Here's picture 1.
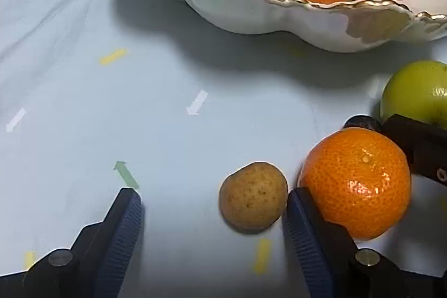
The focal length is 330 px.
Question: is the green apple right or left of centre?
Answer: right

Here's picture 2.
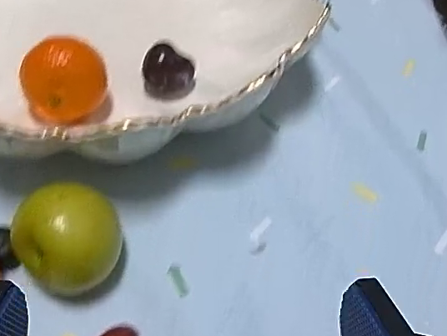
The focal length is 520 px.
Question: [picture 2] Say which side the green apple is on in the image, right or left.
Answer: left

